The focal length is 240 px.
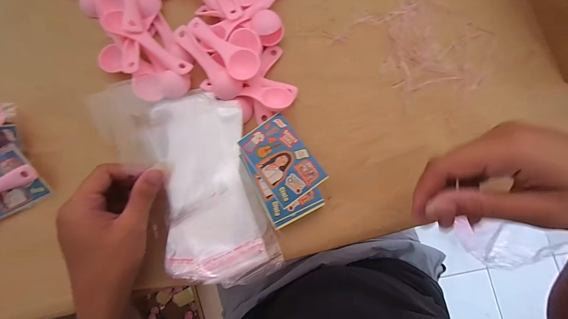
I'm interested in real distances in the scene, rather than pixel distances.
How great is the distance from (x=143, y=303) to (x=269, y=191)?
48.66 inches

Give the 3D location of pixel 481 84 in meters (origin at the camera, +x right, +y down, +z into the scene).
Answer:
(0.234, -0.089, 0.289)

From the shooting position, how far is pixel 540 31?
0.297 metres

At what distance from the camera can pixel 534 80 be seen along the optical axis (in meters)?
0.294

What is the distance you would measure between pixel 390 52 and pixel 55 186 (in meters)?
0.441

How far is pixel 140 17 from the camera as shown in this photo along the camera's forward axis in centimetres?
29.1

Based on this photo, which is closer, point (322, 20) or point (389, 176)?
point (389, 176)

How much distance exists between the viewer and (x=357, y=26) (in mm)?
304

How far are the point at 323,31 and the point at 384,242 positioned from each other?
0.351 metres

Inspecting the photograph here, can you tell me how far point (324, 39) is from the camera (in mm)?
306

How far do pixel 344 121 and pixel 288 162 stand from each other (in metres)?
0.090

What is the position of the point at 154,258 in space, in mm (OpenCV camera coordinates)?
(-144, 110, 271)

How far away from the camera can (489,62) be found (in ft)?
0.963

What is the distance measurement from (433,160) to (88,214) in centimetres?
29.9

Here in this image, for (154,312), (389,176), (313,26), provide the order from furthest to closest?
(154,312)
(313,26)
(389,176)

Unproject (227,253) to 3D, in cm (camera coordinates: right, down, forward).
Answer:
(-6.0, 10.0, 25.7)

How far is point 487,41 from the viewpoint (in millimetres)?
294

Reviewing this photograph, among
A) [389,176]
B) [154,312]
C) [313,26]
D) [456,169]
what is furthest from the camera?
[154,312]

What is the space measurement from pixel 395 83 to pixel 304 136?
0.125 meters

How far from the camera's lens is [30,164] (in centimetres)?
27.8

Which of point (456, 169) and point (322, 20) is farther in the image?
point (322, 20)

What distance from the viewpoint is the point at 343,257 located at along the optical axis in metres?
0.413

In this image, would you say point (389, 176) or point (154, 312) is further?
point (154, 312)
